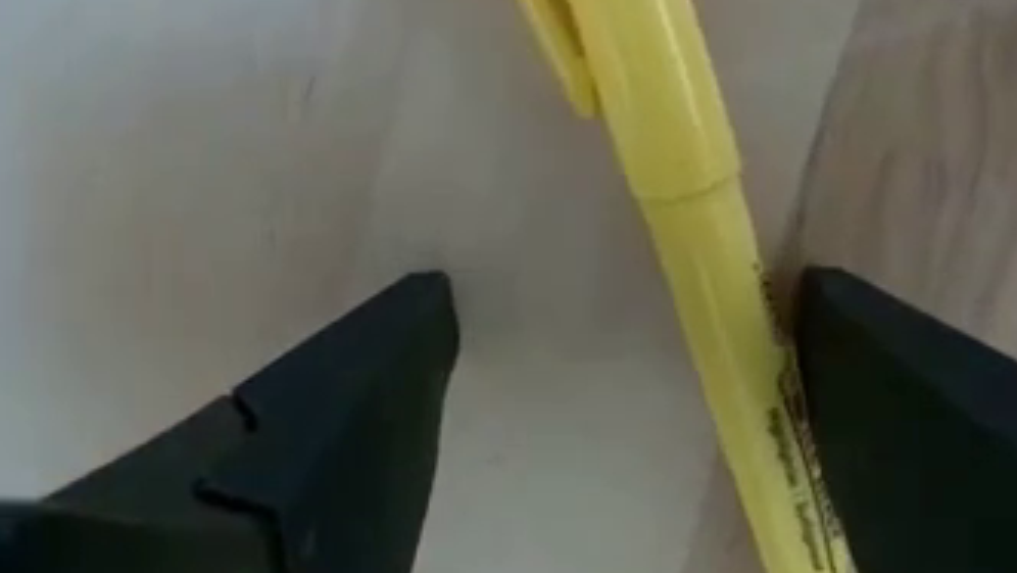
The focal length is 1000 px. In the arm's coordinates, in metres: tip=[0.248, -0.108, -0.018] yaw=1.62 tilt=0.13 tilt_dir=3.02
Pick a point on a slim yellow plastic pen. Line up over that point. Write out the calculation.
Slim yellow plastic pen: at (626, 78)
Where the gripper would land: (625, 322)
Offset right in the image ≈ -0.002 m
Offset up in the image ≈ 0.029 m
Image right, in the arm's axes = (cos(yaw), sin(yaw)) = (cos(1.62), sin(1.62)) = (-0.049, 0.999)
Image up, in the arm's axes = (-sin(yaw), cos(yaw)) = (-0.999, -0.049)
Move = offset right × image right + offset up × image up = -0.002 × (-0.049, 0.999) + 0.029 × (-0.999, -0.049) = (-0.029, -0.003) m
Target = tip + move = (0.248, -0.108) + (-0.029, -0.003) = (0.219, -0.111) m
Distance to move = √((-0.029)² + (-0.003)²) = 0.029 m
Lined up already (within 0.02 m)? 0.029 ≥ 0.02, so no
